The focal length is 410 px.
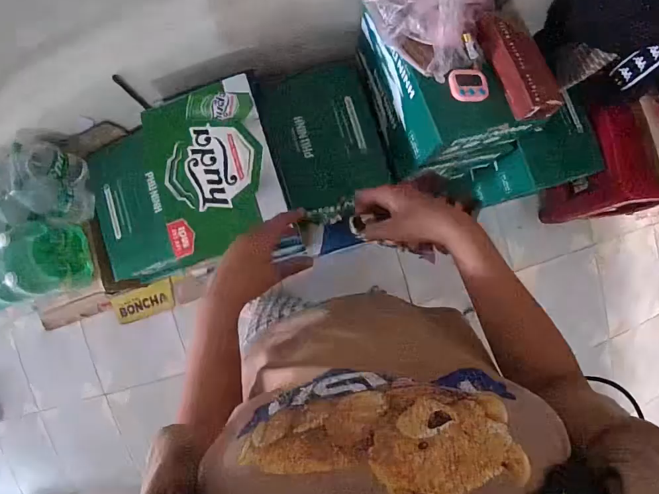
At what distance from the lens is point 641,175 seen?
75.5 cm

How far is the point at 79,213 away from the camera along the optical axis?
963 mm

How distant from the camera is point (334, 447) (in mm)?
200

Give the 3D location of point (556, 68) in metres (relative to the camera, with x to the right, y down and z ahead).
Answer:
(0.540, -0.454, 0.805)

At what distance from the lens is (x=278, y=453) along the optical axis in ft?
0.667

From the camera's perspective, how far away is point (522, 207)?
1.430 metres

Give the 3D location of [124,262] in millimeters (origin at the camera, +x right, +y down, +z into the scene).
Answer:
(-539, 29, 974)

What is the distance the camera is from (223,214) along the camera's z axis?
3.144 ft

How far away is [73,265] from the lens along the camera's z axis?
883mm

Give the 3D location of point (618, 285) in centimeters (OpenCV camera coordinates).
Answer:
(117.3, 12.0, 134.3)

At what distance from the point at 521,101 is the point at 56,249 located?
1.022 meters

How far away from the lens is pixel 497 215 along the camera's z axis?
1.437m

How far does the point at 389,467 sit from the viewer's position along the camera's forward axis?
18.4 centimetres

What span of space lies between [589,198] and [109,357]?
163.8cm

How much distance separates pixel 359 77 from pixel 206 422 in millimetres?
821
